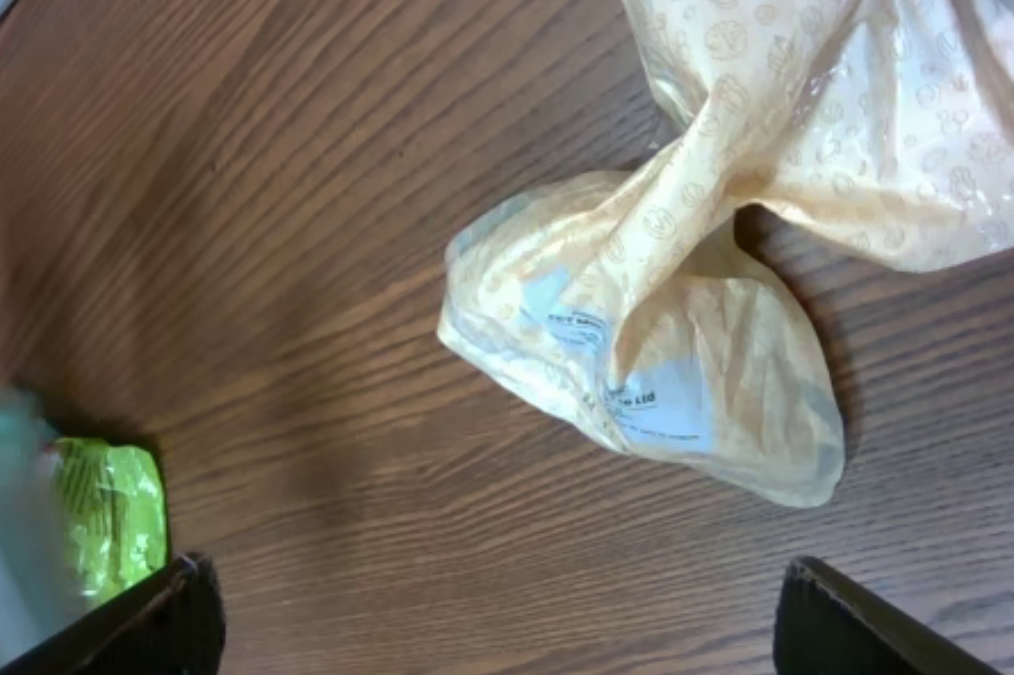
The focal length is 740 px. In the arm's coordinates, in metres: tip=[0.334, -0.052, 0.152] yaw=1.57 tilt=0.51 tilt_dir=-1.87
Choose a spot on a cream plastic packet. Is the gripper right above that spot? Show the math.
Cream plastic packet: at (908, 94)
Going straight down, the gripper lands at: (701, 361)
Offset right in the picture ≈ 0.037 m
Offset up in the picture ≈ 0.064 m
Picture right, in the arm's axes = (cos(yaw), sin(yaw)) = (cos(1.57), sin(1.57)) = (0.001, 1.000)
Picture up, in the arm's axes = (-sin(yaw), cos(yaw)) = (-1.000, 0.001)
Move = offset right × picture right + offset up × picture up = 0.037 × (0.001, 1.000) + 0.064 × (-1.000, 0.001) = (-0.064, 0.037) m
New position = tip + move = (0.334, -0.052) + (-0.064, 0.037) = (0.270, -0.015) m
Length of the move = √((-0.064)² + 0.037²) = 0.074 m
Lined up (within 0.02 m)? 0.074 ≥ 0.02, so no
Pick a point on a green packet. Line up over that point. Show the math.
Green packet: at (108, 482)
Going straight down, the gripper lands at: (701, 361)
Offset right in the picture ≈ -0.330 m
Offset up in the picture ≈ -0.138 m
Picture right, in the arm's axes = (cos(yaw), sin(yaw)) = (cos(1.57), sin(1.57)) = (0.001, 1.000)
Picture up, in the arm's axes = (-sin(yaw), cos(yaw)) = (-1.000, 0.001)
Move = offset right × picture right + offset up × picture up = -0.330 × (0.001, 1.000) + (-0.138) × (-1.000, 0.001) = (0.138, -0.330) m
New position = tip + move = (0.334, -0.052) + (0.138, -0.330) = (0.472, -0.382) m
Length of the move = √(0.138² + (-0.330)²) = 0.358 m
Lined up before moving (within 0.02 m)? 0.358 ≥ 0.02, so no
